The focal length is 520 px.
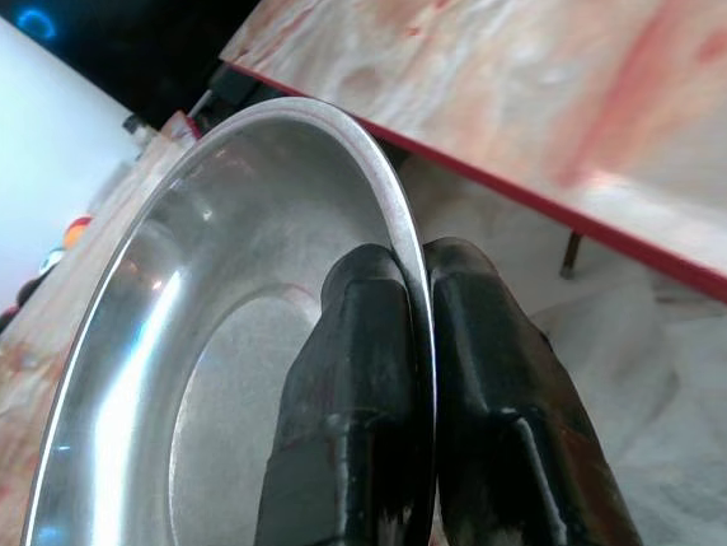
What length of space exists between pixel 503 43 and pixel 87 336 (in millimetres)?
234

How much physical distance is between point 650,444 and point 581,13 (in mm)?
847

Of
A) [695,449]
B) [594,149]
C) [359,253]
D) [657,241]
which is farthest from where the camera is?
[695,449]

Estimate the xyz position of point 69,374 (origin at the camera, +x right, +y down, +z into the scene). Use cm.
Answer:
(-11.7, 4.0, 20.3)

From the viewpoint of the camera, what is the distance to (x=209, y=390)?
0.597ft

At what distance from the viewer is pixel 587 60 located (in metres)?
0.20

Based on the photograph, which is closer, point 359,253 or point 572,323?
point 359,253

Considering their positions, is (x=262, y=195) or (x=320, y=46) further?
(x=320, y=46)

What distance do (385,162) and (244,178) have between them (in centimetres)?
8.7

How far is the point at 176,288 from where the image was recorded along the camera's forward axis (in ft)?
0.67

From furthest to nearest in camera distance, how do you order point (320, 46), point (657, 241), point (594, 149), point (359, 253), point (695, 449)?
point (695, 449)
point (320, 46)
point (594, 149)
point (657, 241)
point (359, 253)

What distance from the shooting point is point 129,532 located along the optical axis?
7.19 inches

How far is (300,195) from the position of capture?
157mm

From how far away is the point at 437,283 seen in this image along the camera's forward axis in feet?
0.26

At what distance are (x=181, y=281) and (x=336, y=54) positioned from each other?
1.052 ft

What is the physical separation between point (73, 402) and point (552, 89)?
22.9 centimetres

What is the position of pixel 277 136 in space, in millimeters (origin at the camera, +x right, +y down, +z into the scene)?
(-25, -40, 147)

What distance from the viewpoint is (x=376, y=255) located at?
0.281 ft

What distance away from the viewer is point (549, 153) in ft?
0.61

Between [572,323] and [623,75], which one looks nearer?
[623,75]

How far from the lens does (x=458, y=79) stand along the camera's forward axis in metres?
0.27

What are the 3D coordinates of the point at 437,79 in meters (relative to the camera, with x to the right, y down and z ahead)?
(0.042, -0.110, 0.282)

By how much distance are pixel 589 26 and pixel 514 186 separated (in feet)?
0.27
